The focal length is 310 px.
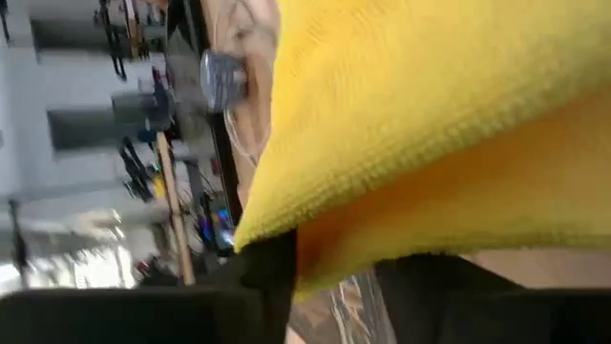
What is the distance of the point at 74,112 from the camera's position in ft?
10.787

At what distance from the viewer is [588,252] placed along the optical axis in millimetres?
98

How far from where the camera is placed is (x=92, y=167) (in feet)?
10.638

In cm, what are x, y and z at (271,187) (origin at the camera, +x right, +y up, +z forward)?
(-1.0, -0.4, 8.8)

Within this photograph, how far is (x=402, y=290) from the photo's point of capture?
3.09 inches

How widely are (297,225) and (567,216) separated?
0.070 metres

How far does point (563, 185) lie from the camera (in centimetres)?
7.8

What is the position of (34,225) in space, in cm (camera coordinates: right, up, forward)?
(-259.0, -48.4, 289.7)

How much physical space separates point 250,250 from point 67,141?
4079 millimetres

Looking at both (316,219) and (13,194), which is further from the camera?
(13,194)

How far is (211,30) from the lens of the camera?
1.390ft

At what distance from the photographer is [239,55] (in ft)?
1.147

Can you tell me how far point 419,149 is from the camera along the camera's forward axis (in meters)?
0.076

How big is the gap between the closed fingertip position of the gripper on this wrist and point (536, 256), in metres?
0.074

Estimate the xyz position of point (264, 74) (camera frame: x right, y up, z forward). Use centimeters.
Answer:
(-4.2, 9.7, 29.8)

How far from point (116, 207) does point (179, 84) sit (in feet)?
5.036

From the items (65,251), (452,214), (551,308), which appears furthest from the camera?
(65,251)

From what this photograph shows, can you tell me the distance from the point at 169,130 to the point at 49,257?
1712mm

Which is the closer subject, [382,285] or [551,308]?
[551,308]

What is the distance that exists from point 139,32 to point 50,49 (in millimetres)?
926

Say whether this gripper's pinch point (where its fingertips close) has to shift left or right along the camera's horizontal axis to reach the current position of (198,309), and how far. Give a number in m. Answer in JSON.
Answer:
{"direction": "left", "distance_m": 0.023}

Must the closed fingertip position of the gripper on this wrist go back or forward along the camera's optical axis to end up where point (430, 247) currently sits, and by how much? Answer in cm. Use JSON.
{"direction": "back", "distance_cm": 2.8}

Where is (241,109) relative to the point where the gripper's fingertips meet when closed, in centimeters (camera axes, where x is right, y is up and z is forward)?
(-9.1, 9.8, 26.4)

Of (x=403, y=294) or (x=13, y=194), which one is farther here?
(x=13, y=194)

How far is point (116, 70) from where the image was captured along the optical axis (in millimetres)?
3289

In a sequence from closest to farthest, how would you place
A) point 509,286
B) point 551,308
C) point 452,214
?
point 551,308 → point 509,286 → point 452,214

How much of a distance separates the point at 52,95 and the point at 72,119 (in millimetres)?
290
